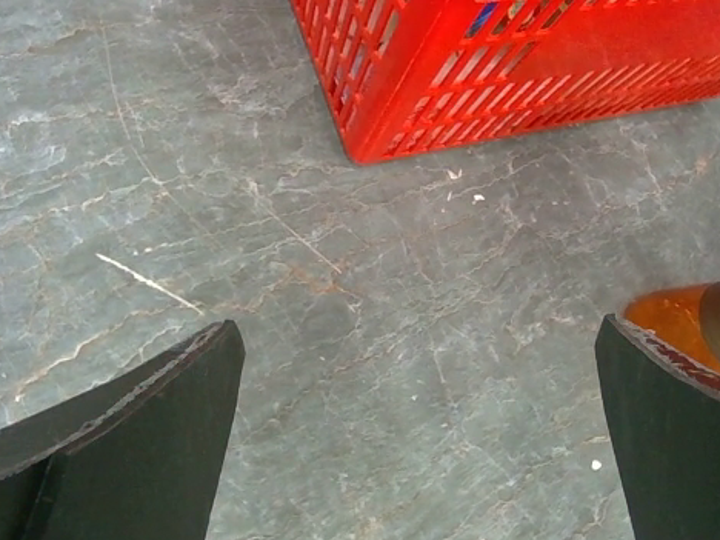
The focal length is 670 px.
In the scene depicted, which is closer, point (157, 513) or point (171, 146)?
point (157, 513)

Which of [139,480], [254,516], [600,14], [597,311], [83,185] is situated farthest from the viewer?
[597,311]

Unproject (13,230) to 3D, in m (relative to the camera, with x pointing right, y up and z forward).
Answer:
(-0.193, 0.023, 0.392)

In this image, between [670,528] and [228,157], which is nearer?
[670,528]

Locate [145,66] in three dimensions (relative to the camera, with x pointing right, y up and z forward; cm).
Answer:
(-13.9, 13.3, 44.5)

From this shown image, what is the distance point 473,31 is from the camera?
305mm

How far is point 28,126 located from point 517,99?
298 millimetres

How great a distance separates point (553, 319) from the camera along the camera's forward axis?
18.34 inches

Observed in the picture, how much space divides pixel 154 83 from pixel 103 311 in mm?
154

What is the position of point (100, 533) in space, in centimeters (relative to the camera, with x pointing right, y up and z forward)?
(-3.3, -3.3, 8.8)

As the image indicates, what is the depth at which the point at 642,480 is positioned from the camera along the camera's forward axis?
0.116m

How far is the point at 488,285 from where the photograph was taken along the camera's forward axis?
0.461 meters

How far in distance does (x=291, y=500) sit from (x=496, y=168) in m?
0.274

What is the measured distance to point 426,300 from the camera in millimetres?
445

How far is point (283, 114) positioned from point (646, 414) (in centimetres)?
38.6

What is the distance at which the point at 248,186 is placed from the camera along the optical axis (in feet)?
1.433

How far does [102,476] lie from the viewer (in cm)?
8.9

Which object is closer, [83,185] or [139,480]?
[139,480]

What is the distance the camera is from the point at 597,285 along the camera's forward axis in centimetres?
48.6

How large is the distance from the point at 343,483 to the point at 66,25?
1.104 feet

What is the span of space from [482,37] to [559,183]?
0.227 m

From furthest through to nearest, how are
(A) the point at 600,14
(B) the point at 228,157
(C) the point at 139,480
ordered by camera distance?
(B) the point at 228,157 > (A) the point at 600,14 > (C) the point at 139,480

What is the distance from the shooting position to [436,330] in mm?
440
